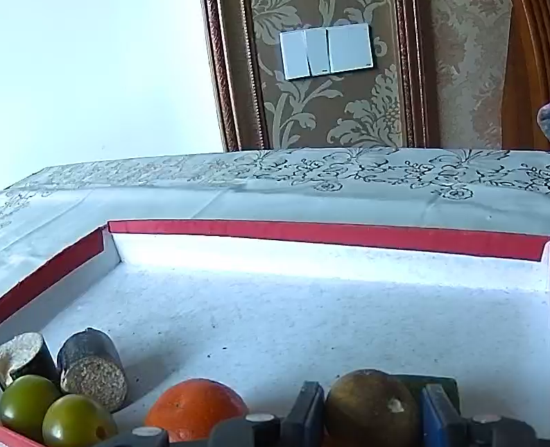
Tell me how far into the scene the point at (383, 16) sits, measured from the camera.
Approx. 0.94 m
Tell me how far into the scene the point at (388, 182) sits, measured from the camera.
Approx. 0.47 m
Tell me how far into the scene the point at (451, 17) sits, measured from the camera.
Approx. 1.03 m
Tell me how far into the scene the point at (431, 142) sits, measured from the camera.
Approx. 1.09 m
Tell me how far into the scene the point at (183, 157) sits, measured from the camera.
Approx. 0.70 m
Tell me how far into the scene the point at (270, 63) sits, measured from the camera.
Approx. 0.92 m
